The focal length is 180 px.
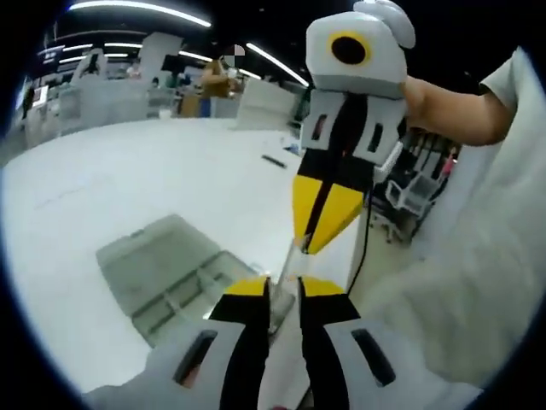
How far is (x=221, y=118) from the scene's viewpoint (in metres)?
1.37

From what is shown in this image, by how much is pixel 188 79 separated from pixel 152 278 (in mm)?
4596

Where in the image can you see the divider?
[296, 254]

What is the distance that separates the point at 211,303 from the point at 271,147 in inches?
34.14

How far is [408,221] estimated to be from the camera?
238.3 centimetres

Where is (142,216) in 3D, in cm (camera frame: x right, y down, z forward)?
(-26.1, 3.3, 27.0)

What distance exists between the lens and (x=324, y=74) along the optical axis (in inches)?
4.37

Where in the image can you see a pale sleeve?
(478, 282)

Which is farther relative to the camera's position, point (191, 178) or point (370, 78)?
point (191, 178)

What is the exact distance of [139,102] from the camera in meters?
0.77

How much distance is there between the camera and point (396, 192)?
2.09 m

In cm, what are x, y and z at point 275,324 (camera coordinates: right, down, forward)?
(-0.7, 13.8, 16.7)

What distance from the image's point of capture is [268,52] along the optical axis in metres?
3.51

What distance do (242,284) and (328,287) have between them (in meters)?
0.05

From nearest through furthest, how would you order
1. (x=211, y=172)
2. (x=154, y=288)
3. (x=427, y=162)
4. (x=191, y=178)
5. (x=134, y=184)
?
(x=154, y=288)
(x=134, y=184)
(x=191, y=178)
(x=211, y=172)
(x=427, y=162)

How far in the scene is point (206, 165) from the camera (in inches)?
20.87

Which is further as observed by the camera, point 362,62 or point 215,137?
point 215,137

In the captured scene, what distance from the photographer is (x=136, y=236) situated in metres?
0.21

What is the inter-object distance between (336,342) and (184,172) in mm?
515
